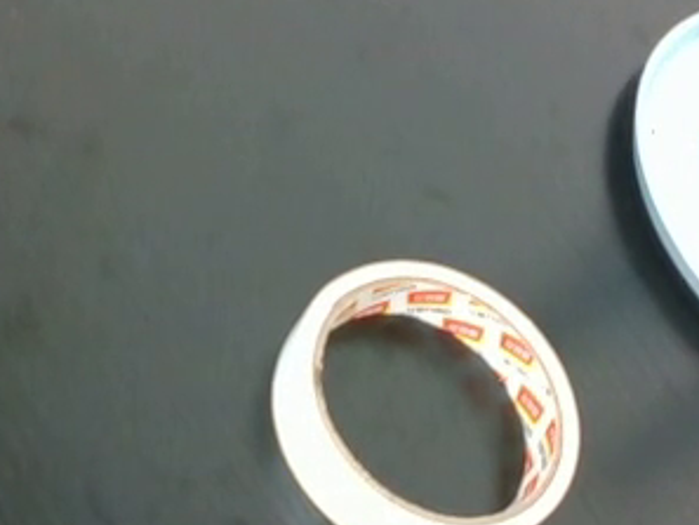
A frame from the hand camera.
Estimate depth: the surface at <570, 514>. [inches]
It's roughly 16.3 inches from the lens.
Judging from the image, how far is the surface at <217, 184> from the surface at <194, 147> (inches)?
0.5 inches or so.
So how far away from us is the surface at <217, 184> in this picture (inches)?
The camera is 16.6 inches from the surface at <217, 184>.
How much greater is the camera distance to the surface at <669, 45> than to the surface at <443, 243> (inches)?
2.9 inches.
